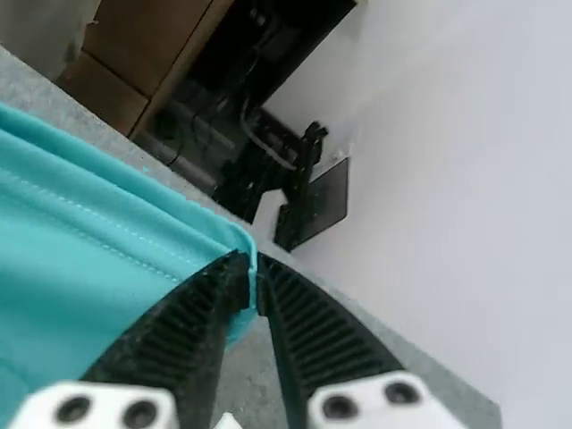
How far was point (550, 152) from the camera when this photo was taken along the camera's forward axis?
66.1 cm

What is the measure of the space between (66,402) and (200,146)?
130.1 centimetres

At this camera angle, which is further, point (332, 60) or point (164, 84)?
point (332, 60)

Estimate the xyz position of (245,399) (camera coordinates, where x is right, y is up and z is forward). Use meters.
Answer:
(-0.027, -0.146, 0.313)

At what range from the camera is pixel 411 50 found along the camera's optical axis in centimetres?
113.8

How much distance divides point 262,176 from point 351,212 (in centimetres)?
40.5

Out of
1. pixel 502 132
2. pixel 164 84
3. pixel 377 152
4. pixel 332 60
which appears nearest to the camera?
pixel 502 132

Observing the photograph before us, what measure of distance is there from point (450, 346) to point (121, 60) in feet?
2.79

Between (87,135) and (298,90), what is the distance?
1051mm

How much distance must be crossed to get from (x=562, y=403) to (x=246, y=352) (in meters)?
0.39

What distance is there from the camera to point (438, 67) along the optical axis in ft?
3.50

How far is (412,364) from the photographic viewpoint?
1.451ft

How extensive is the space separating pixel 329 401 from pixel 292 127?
1391mm

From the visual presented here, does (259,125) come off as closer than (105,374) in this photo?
No

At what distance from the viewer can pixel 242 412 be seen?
30.7cm

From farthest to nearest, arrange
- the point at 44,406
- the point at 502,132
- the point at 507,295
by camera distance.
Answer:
the point at 502,132, the point at 507,295, the point at 44,406

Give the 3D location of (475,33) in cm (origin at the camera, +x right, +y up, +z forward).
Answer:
(48.7, 43.8, 101.5)

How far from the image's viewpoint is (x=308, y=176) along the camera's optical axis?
4.256 ft

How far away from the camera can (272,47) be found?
116.2cm

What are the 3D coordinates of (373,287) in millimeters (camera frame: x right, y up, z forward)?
(190, -161, 836)

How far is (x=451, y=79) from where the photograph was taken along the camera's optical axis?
991 millimetres

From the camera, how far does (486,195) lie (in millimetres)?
722
